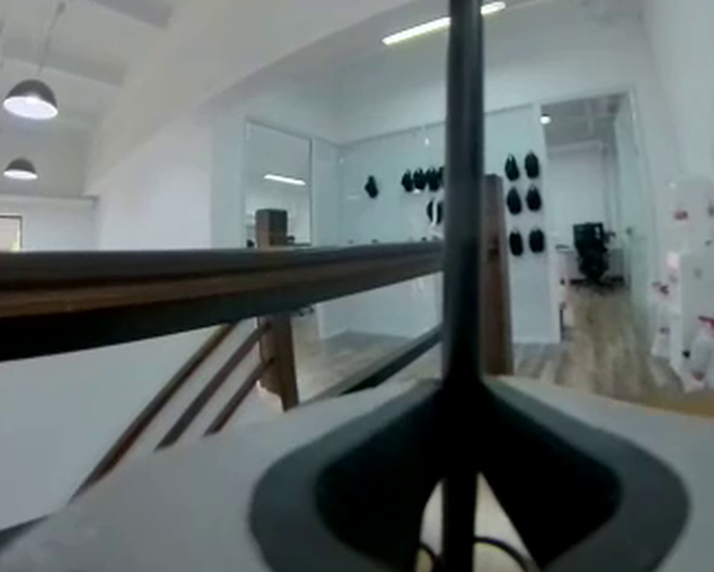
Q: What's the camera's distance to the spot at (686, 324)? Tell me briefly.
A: 1.51 m or so.
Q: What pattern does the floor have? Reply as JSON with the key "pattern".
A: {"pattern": "wood grain planks"}
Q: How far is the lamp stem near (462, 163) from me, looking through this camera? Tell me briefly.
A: About 0.09 m.
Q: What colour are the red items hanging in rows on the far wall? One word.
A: Black
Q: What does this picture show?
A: A bright white indoor space seen past a dark upright pole and a wooden railing, with black items hung on a far wall and an open doorway to another room.
